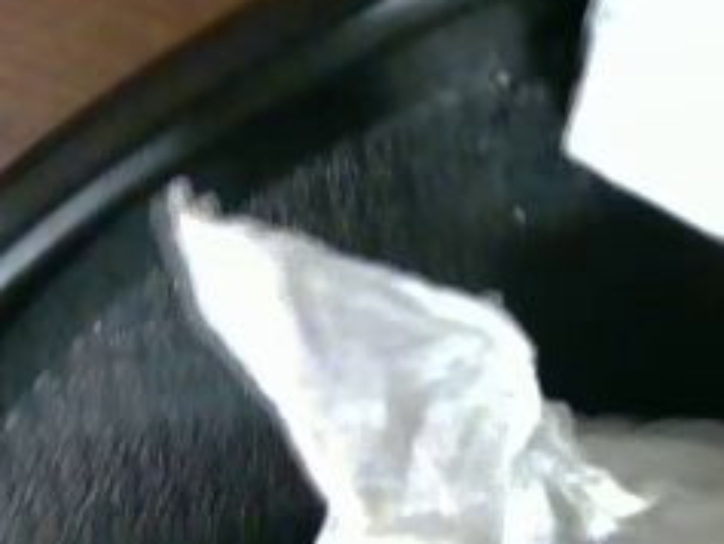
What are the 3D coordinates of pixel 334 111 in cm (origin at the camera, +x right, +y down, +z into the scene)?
(-0.2, -1.6, 10.4)

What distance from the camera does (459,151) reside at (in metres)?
0.108

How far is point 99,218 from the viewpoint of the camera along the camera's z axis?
10.5cm

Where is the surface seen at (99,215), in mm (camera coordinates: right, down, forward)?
(-26, -6, 105)

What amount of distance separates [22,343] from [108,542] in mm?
29

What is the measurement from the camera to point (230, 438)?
12.0 cm

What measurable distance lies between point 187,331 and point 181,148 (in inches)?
0.94

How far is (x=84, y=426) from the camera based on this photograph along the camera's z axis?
12.2 centimetres

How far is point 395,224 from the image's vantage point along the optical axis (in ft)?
0.366

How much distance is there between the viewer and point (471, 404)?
109 millimetres

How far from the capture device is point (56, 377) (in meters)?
0.120

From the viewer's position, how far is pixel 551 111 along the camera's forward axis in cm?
10.6

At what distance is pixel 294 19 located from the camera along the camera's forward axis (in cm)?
9.7

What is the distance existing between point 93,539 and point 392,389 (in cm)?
4.5

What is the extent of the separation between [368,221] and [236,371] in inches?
0.92

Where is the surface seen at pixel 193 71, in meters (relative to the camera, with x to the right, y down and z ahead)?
(-0.016, -0.020, 0.101)

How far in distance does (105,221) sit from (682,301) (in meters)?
0.064

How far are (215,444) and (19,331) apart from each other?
0.083 feet
